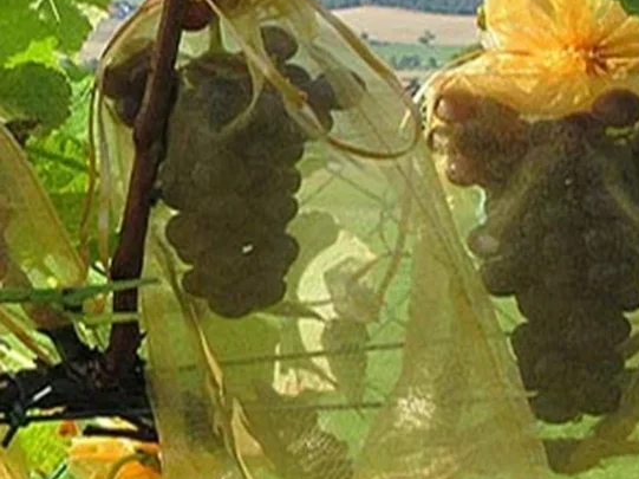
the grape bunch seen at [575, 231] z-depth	100 cm
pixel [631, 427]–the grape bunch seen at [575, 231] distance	8 cm
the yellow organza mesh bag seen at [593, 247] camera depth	100 cm
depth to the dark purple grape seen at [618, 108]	101 cm
